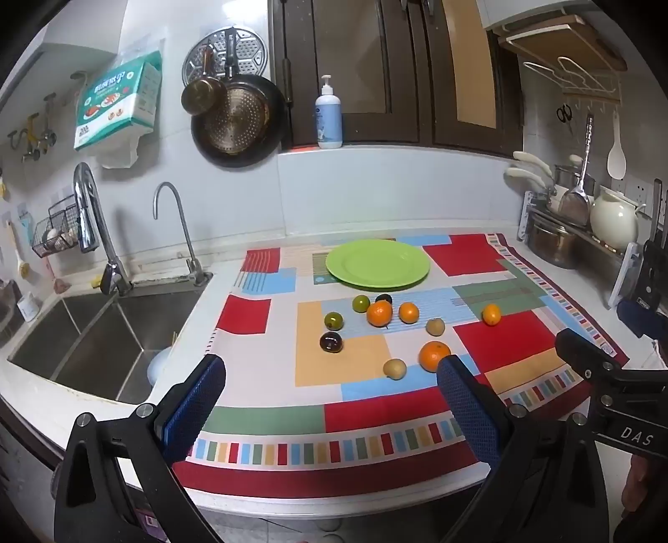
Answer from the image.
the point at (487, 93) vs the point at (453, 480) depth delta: 0.335 metres.
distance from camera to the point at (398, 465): 0.196 metres.
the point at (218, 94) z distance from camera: 0.376 metres.
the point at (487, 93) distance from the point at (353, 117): 0.448 metres.
